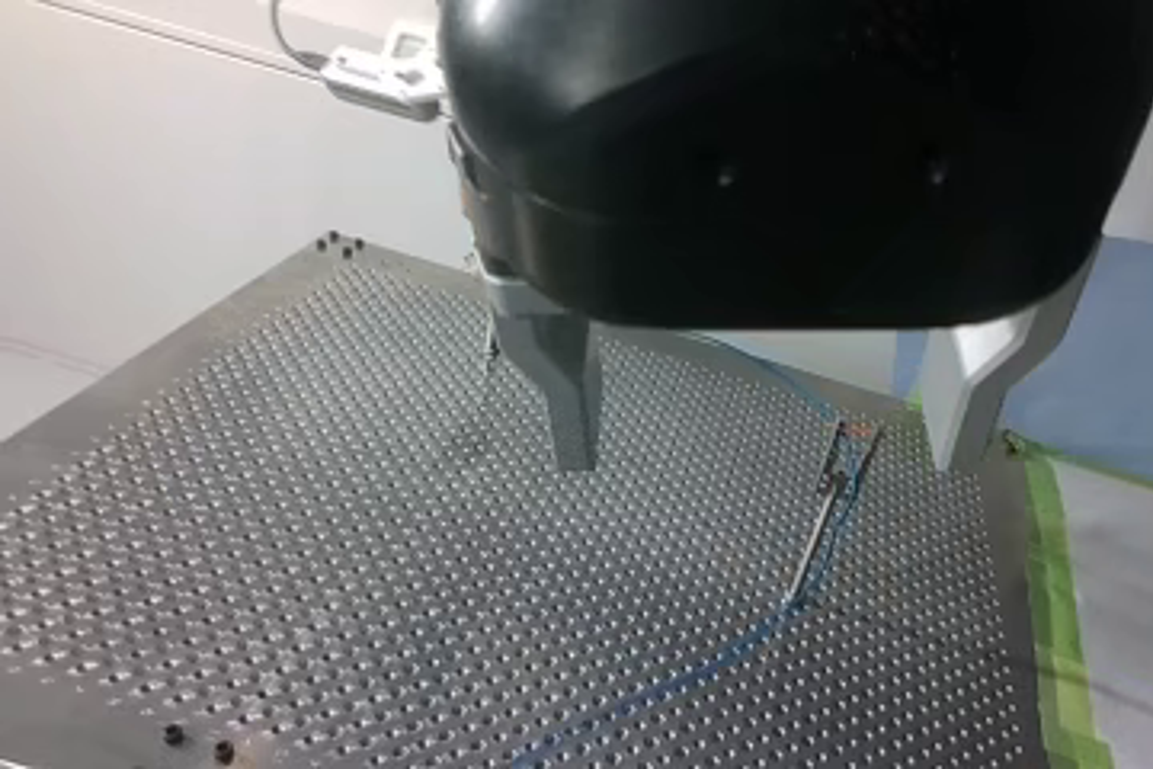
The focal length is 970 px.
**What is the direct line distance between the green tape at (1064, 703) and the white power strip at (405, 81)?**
~25.8 inches

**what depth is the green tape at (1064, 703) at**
~29.2 inches

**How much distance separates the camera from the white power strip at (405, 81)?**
~26.0 inches

